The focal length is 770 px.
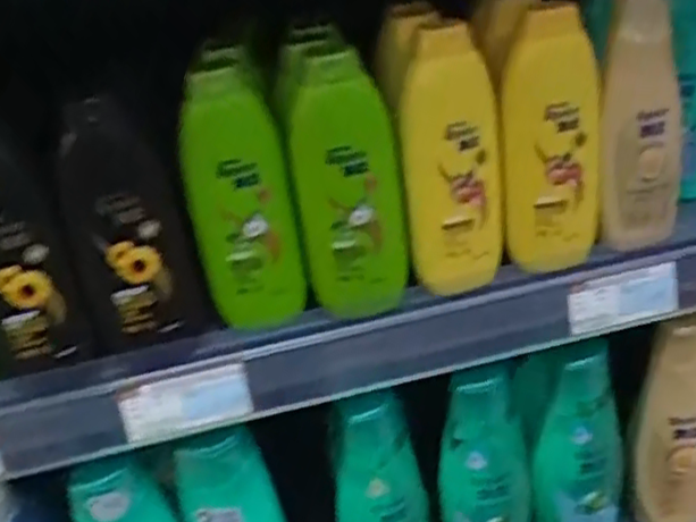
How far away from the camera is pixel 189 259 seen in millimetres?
452

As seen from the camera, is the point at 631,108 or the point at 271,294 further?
the point at 631,108

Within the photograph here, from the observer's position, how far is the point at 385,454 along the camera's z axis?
570mm

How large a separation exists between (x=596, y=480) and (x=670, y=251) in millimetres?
208

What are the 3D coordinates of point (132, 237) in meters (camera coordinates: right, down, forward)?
(-0.123, -0.013, 0.438)

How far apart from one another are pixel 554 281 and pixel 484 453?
160 millimetres

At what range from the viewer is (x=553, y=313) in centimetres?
51.0

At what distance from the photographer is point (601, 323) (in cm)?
51.7

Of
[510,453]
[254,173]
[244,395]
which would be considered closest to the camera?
[254,173]

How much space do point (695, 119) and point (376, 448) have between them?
1.080 ft

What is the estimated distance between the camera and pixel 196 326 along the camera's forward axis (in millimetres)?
464

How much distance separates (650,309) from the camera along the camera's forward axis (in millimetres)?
517

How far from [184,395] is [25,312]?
0.349ft

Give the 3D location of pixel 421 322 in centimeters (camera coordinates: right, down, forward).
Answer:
(4.7, 4.0, 49.2)

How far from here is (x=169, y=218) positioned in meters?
0.439

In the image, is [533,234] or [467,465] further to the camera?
[467,465]

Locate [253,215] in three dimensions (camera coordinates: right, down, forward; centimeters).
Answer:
(-5.4, -2.7, 44.3)

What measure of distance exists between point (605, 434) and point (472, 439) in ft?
0.360

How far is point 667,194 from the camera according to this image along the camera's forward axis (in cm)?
50.9

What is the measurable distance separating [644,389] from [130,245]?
42.4cm

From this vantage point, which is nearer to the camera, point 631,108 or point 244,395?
point 244,395

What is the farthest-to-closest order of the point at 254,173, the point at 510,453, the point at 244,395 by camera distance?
the point at 510,453
the point at 244,395
the point at 254,173

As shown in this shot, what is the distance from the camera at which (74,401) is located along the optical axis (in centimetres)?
46.3
